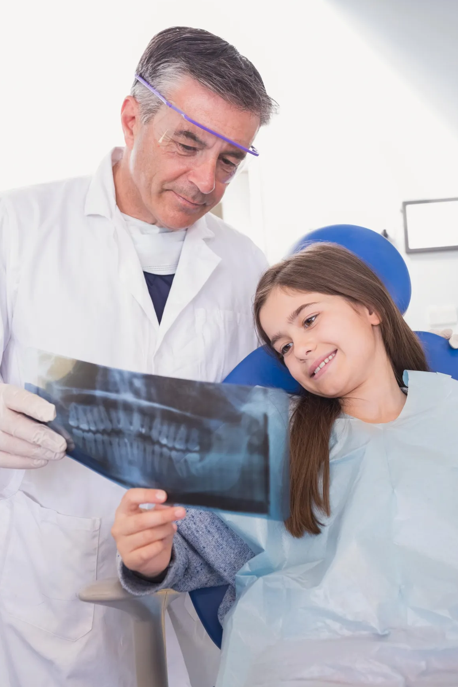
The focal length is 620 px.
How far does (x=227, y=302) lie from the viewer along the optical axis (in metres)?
1.42

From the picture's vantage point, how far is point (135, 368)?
1232 mm

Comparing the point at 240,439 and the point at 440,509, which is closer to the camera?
the point at 240,439

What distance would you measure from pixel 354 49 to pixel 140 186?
1.99 m

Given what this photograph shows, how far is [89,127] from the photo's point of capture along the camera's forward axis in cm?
302

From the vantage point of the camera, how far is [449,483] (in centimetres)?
107

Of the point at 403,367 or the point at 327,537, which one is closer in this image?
the point at 327,537

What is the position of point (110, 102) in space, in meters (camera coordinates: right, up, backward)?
(-0.58, 1.17, -3.01)

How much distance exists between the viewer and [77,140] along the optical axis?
9.90 ft

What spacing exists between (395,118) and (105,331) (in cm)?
210

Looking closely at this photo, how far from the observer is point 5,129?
2.93m

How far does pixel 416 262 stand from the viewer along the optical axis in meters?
2.77

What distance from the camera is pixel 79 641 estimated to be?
116 cm

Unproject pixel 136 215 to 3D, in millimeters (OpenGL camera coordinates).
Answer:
(-202, 280, -1349)

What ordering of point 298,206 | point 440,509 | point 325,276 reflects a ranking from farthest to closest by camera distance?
point 298,206 > point 325,276 > point 440,509

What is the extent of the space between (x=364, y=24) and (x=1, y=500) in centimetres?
259

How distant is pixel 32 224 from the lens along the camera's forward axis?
1.24 m

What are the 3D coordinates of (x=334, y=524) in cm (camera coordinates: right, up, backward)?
(18, -32, -107)

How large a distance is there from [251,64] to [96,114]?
2.00 meters

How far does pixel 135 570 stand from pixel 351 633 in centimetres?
35

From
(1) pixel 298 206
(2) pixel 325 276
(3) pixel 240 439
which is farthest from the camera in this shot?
(1) pixel 298 206

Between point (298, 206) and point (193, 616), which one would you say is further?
point (298, 206)

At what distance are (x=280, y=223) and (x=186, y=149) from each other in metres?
1.84
